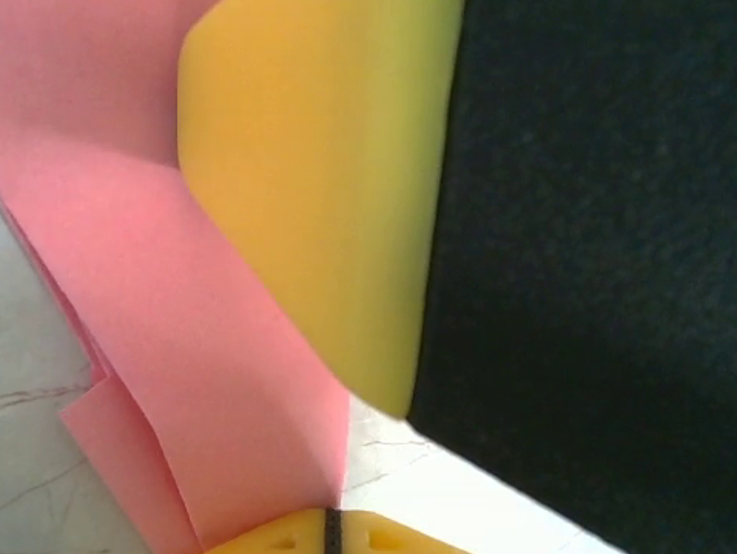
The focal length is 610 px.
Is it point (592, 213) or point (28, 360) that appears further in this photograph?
point (28, 360)

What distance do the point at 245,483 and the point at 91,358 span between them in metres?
0.028

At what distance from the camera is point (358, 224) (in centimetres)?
3.8

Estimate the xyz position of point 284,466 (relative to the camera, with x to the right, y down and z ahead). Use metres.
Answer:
(-0.012, 0.027, 0.083)

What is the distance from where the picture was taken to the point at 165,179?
6.5 cm

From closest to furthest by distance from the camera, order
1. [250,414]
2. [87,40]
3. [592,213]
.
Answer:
[592,213], [87,40], [250,414]

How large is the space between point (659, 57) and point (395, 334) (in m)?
0.020

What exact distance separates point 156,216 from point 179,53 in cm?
1.7

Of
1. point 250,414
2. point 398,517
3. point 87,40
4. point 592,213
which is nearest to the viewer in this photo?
point 592,213

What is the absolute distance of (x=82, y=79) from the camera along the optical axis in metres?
0.058

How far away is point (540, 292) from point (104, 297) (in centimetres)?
4.7

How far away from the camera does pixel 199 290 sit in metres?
0.070

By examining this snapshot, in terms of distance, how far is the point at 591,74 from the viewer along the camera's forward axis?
0.029 metres

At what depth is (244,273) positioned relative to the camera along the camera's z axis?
2.90 inches

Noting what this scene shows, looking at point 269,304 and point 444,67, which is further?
point 269,304

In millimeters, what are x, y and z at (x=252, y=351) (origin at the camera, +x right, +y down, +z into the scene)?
(-15, 9, 76)

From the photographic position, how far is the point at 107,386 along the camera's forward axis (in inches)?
2.54

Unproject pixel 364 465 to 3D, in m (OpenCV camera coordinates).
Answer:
(-0.001, 0.030, 0.096)

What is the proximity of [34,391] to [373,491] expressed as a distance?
0.190 ft

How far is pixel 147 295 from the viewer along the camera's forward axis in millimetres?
66

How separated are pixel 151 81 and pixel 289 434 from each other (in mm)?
48

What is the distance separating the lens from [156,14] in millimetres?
61

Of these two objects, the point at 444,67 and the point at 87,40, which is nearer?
the point at 444,67
